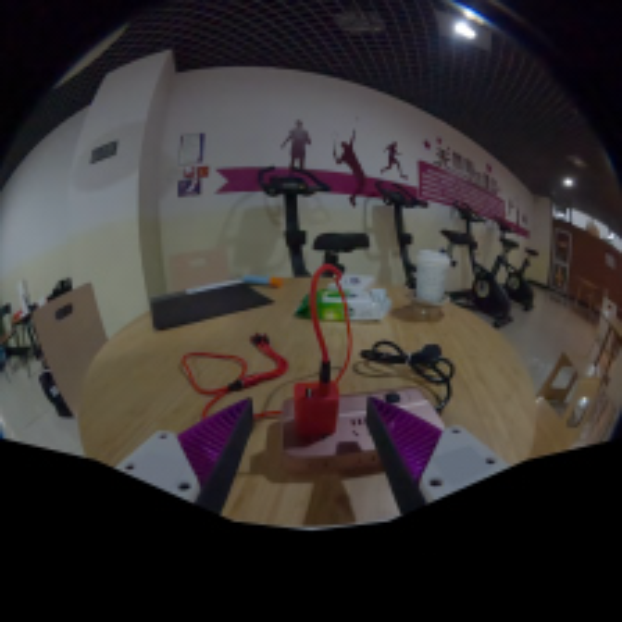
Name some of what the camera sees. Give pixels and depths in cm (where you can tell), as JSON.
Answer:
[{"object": "coiled black cable", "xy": [406, 356]}, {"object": "red cable", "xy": [245, 365]}, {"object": "dark mat", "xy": [212, 304], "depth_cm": 60.5}, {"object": "red charger block", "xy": [315, 406], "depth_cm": 18.8}, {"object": "wooden table", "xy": [167, 390], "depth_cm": 28.6}]

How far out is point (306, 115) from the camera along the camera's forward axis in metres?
1.721

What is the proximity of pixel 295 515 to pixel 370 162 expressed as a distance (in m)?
2.654

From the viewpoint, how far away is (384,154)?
6.935 feet

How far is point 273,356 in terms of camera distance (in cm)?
38.4

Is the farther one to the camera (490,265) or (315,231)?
(490,265)

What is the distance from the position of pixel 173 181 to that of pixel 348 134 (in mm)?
1693

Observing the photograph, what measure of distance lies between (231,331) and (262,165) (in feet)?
6.085

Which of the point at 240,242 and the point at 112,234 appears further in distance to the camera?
the point at 240,242

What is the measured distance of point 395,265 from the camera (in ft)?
8.529

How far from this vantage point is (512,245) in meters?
2.017

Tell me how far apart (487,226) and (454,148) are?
1454mm

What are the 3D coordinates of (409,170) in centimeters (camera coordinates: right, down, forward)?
(112.6, -159.6, 227.9)

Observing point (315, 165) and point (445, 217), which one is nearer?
point (315, 165)

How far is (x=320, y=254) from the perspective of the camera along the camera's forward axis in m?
2.243

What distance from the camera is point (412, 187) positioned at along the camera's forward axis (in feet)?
7.737

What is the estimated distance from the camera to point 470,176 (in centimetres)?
263.4

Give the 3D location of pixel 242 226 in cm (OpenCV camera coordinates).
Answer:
(-58.1, -71.4, 192.9)
